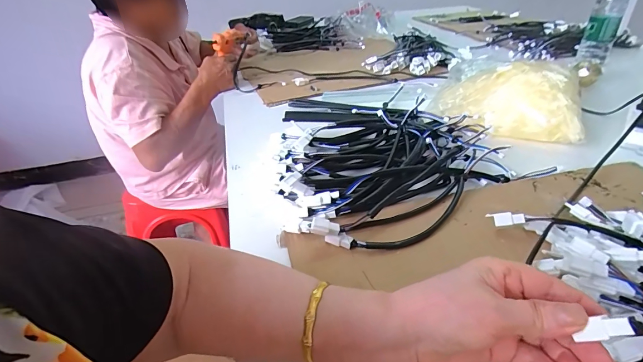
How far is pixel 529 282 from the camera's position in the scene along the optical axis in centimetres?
23.4

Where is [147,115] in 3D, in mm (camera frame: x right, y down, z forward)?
(-383, -144, 770)

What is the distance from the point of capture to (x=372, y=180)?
46.3cm

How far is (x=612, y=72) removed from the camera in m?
0.91

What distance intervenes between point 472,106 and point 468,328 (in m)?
0.51

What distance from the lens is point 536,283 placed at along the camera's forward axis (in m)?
0.23

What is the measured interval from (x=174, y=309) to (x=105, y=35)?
0.80 m

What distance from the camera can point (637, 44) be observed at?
1.07 meters

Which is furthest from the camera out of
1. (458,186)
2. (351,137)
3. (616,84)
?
(616,84)

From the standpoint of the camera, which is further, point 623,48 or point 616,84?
point 623,48

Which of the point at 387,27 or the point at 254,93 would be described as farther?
the point at 387,27

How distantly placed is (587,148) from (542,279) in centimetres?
43.7

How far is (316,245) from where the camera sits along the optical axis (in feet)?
1.29

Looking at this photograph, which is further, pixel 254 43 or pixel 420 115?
pixel 254 43

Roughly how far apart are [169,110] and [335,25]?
81.2cm

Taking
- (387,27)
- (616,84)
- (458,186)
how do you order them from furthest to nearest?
(387,27), (616,84), (458,186)

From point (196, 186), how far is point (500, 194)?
0.79m

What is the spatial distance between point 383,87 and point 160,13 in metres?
0.55

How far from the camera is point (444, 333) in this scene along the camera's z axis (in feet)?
0.71

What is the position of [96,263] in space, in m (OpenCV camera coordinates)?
(-0.135, 0.050, 0.210)

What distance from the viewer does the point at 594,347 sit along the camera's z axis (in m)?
0.21

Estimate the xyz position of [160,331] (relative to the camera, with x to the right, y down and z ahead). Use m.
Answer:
(-0.115, 0.107, 0.250)

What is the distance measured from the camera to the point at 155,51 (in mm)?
837
